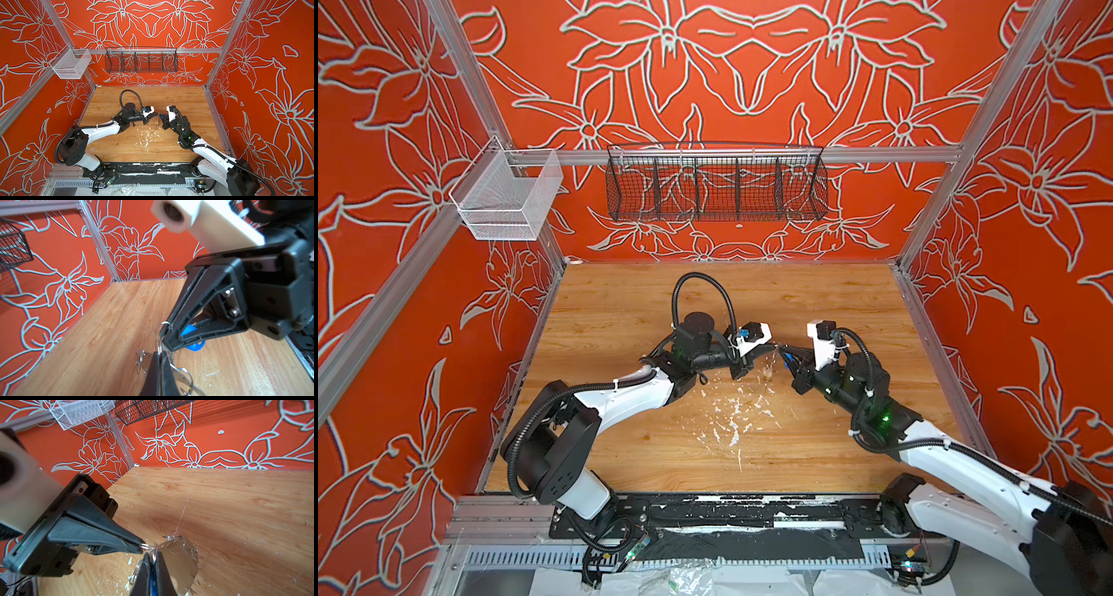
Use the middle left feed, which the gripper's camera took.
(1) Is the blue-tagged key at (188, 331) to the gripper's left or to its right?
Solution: I'd say right.
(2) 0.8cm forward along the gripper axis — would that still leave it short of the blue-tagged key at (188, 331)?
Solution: yes
